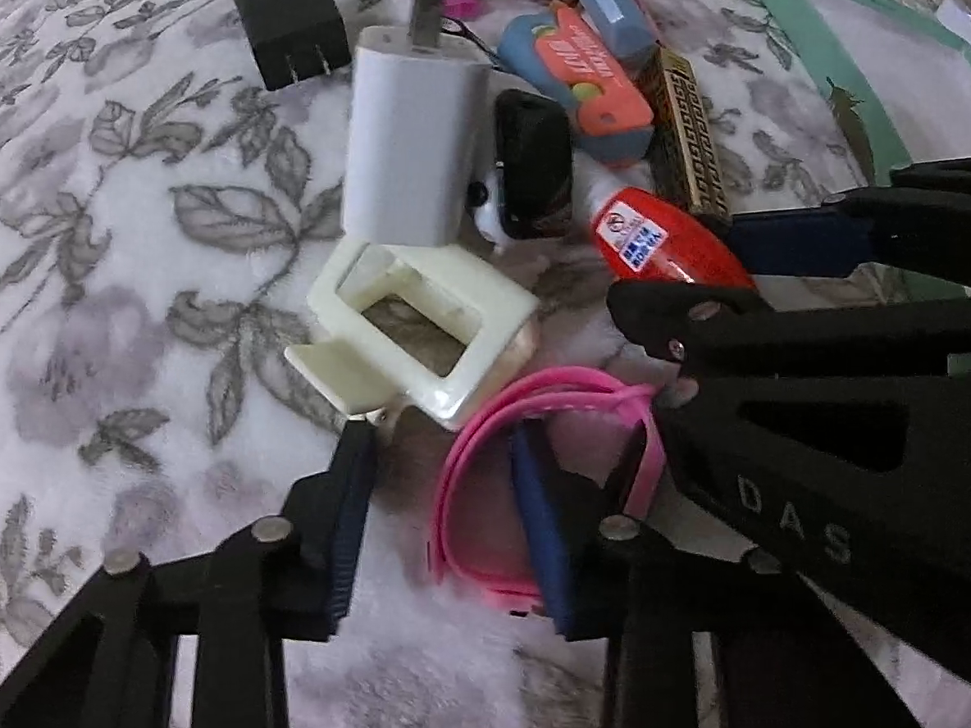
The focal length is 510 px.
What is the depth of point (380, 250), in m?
0.125
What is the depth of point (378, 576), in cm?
11.3
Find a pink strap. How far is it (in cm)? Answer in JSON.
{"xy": [570, 385], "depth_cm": 11.9}
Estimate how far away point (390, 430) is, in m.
0.125
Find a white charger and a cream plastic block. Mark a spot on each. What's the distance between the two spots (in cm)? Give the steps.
White charger: pixel (420, 107), depth ~ 9.1 cm
Cream plastic block: pixel (465, 296), depth ~ 11.0 cm
Gap in the image plane ~ 3.7 cm
Depth gap = 11.0 - 9.1 = 1.9 cm
Straight-line distance = sqrt(gap in the image plane**2 + depth gap**2) = sqrt(3.7**2 + 1.9**2) = 4.2 cm
